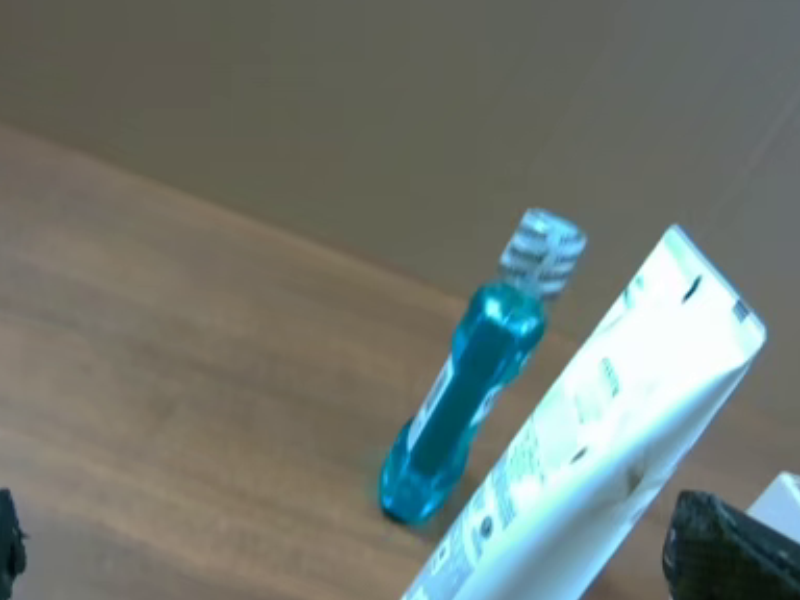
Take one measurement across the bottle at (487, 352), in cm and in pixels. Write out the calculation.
Actual size ≈ 17.8 cm
Opposite edges: (397, 520), (559, 219)
Size in pixels = sqrt((559 - 397)^2 + (520 - 219)^2) = 342 px
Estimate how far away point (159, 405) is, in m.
0.377
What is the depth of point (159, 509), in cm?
31.5
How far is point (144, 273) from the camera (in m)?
0.489
